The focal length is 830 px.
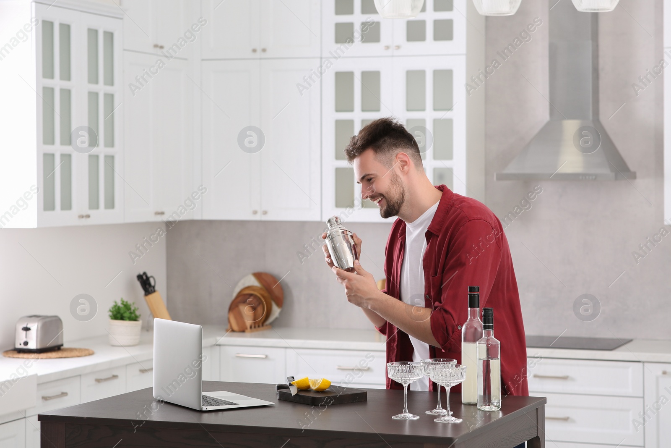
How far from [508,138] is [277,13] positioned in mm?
1406

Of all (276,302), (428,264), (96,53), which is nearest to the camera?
(428,264)

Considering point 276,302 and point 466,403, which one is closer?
point 466,403

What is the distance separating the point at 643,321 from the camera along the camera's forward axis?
4.25 m

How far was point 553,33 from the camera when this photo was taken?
427cm

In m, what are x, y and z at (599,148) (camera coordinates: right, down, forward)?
(1.31, -0.38, 4.11)

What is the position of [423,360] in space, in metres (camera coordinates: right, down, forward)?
(0.22, 0.35, 2.11)

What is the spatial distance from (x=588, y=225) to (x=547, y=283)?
14.7 inches

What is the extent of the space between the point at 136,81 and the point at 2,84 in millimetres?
707

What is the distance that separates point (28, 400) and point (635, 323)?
2.94m

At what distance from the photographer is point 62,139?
3.70 meters

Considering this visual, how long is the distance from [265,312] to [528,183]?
5.26 feet

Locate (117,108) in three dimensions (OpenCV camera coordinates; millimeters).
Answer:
(-1063, -559, 4023)

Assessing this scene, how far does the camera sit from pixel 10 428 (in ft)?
10.3

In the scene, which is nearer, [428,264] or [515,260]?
[428,264]

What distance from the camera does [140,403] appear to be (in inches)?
86.0

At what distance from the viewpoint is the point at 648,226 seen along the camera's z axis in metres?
4.25

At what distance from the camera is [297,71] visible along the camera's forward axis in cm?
437

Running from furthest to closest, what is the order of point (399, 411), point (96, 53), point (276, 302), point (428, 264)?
point (276, 302), point (96, 53), point (428, 264), point (399, 411)

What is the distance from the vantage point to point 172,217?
4.41m

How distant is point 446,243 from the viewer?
237 cm

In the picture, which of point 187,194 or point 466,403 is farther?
point 187,194

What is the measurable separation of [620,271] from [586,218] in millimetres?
322
